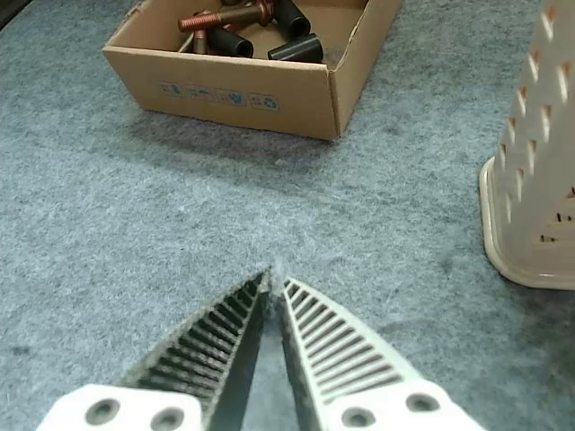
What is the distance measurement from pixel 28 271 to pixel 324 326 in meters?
0.201

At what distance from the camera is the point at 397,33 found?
28.1 centimetres

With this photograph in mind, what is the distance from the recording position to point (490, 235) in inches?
7.23

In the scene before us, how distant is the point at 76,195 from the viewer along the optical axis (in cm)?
25.7

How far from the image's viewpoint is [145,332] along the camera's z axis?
0.645 feet

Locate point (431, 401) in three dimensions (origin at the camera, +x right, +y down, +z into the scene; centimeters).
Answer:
(2.8, 3.6, 7.8)

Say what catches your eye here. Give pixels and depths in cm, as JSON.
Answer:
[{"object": "basket", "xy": [540, 180], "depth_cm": 13.5}, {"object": "box", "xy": [260, 89], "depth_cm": 22.3}]

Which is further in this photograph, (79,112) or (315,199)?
(79,112)

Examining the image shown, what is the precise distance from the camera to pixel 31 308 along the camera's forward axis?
21.7 centimetres

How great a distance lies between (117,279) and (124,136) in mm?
110

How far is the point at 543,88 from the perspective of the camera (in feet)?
0.425

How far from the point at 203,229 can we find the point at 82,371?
8.9 cm

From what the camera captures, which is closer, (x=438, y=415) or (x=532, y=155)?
(x=438, y=415)

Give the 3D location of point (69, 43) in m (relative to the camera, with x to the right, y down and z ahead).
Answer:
(-0.194, -0.154, 0.364)

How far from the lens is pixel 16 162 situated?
0.938ft

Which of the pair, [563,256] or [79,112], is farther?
[79,112]

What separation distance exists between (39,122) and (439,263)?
299mm

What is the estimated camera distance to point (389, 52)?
0.272m
